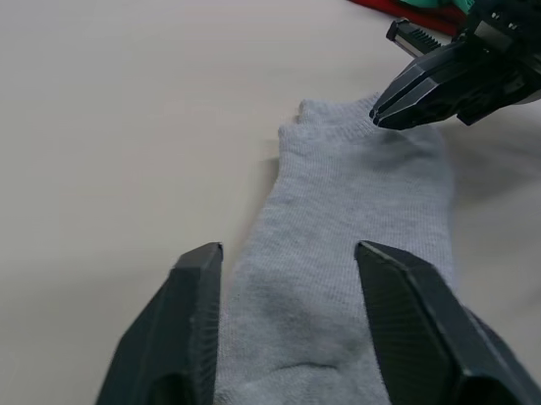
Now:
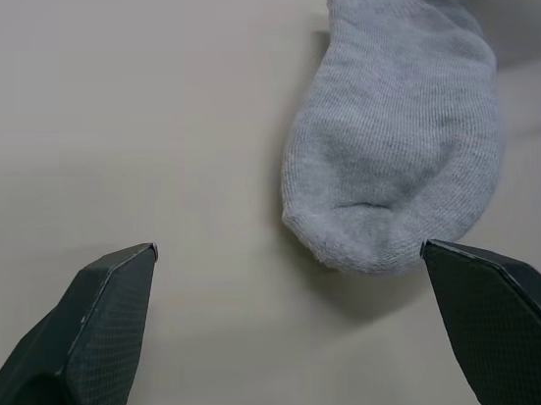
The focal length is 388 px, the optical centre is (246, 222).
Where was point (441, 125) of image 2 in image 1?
hidden
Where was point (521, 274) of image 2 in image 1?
on the gripper
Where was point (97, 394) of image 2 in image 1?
on the gripper
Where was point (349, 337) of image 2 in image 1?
out of view
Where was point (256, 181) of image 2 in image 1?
hidden
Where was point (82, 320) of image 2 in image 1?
on the gripper
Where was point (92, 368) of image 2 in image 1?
on the gripper
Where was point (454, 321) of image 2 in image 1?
on the gripper
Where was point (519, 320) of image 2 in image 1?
on the gripper
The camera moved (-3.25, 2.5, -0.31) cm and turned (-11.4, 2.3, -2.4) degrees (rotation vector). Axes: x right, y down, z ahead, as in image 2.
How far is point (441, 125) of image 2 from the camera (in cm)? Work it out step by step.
In image 1: hidden, so can't triangulate
Estimated depth ≈ 14.2 cm
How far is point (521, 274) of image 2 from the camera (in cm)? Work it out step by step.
In image 1: it moves with the camera, so can't triangulate
Estimated depth ≈ 7.0 cm
